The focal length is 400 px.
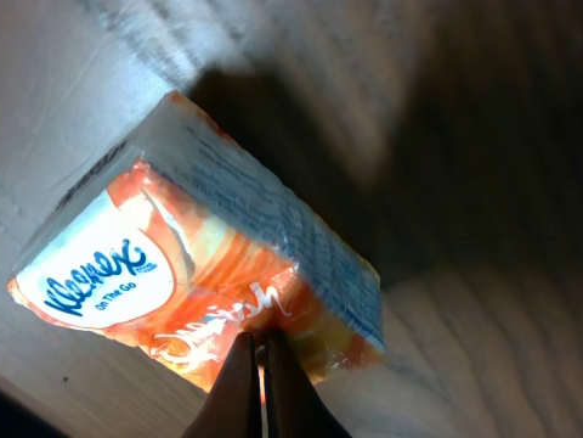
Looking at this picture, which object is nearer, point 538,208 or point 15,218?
point 538,208

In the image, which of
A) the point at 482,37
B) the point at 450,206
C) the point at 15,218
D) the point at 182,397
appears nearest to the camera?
the point at 482,37

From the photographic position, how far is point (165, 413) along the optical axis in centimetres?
17.2

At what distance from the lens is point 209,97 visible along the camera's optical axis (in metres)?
0.09

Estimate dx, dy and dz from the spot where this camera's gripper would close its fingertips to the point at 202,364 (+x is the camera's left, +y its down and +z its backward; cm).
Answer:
(1.2, 0.1, 0.0)

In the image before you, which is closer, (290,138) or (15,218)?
(290,138)

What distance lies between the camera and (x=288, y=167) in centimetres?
9.2

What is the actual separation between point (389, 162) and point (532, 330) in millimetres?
63

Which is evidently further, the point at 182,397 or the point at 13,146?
the point at 182,397

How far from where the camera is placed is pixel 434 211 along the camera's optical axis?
3.67 inches

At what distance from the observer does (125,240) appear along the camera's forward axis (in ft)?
0.23

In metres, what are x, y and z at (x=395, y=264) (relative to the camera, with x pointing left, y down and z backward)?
(-0.026, 0.012, -0.104)

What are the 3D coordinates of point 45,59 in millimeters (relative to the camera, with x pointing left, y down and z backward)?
(56, -37, -84)

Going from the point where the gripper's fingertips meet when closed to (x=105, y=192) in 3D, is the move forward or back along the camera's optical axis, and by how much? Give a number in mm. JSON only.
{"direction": "back", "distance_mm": 27}

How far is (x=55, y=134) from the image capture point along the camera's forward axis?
0.314 feet

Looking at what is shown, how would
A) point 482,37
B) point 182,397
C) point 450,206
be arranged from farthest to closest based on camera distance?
point 182,397, point 450,206, point 482,37

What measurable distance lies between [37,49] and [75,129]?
0.02 m

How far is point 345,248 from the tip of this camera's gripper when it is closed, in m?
0.04

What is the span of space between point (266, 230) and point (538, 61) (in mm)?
57

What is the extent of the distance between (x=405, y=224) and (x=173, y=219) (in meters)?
0.06

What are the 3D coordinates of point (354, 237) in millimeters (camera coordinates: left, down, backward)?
(-15, 5, -101)

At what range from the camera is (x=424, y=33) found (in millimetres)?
72

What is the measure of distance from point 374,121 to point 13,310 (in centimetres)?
15.2

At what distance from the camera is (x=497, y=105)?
0.08 m

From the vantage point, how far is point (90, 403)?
18.0 centimetres

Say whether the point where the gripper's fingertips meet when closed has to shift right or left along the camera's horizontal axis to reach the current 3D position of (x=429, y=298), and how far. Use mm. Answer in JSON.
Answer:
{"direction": "right", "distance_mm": 46}
